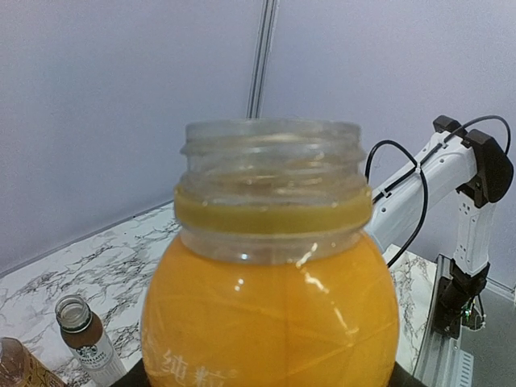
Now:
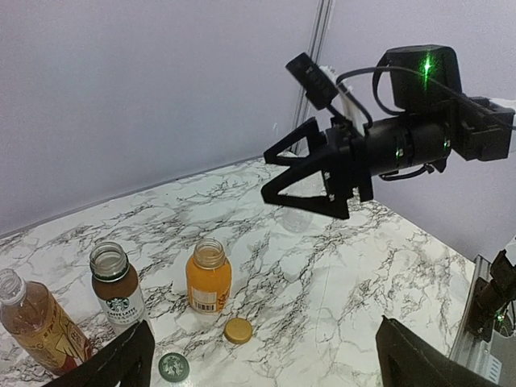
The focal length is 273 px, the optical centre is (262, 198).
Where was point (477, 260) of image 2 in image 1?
[439, 259]
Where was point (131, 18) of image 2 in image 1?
[74, 62]
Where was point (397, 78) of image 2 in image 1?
moved
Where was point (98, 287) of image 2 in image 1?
[67, 337]
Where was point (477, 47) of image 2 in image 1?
[417, 55]
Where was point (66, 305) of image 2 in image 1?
[41, 354]
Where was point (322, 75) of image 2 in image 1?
moved
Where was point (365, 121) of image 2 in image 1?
moved
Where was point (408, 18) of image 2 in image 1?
[347, 33]
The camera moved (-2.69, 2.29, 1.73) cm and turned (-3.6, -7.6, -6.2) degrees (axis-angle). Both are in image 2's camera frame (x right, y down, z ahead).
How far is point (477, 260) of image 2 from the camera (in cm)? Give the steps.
Same point in image 1: (439, 259)
Lens distortion: too large to triangulate
Estimated depth ≈ 59.0 cm
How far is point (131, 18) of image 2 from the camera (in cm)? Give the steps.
Same point in image 1: (74, 62)
Lens distortion: too large to triangulate
Estimated depth ≈ 41.1 cm
